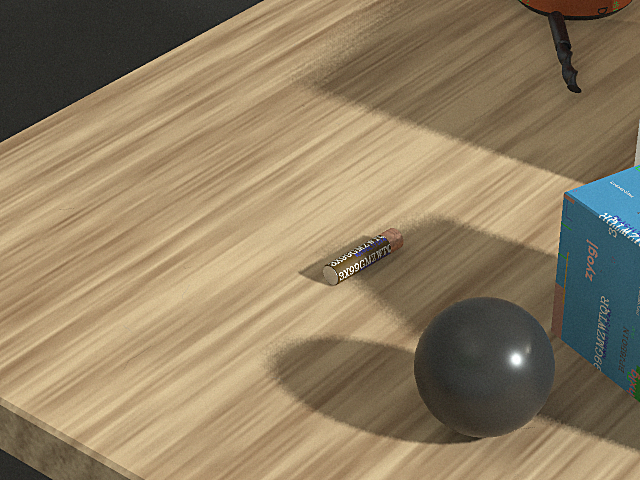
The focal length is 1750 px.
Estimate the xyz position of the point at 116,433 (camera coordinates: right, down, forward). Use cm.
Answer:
(-8.3, 7.9, 71.4)

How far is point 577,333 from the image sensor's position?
753mm

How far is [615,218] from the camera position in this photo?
0.71 m

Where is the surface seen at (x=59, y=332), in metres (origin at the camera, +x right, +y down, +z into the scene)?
(-0.115, 0.041, 0.770)

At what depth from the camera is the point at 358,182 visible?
34.43 inches

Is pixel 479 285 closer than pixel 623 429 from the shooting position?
No

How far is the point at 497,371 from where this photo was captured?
0.68 metres

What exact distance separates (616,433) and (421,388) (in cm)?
8.5

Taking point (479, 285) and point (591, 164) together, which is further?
point (591, 164)

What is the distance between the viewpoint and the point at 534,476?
69.2cm

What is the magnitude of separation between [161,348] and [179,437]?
61 mm

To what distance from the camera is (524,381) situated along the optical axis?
0.68 meters

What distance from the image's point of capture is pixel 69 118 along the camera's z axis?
0.93m

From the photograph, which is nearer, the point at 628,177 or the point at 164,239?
the point at 628,177

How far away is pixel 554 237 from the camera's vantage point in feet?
2.73

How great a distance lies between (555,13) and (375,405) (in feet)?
1.20

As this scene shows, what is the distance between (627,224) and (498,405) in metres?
0.09
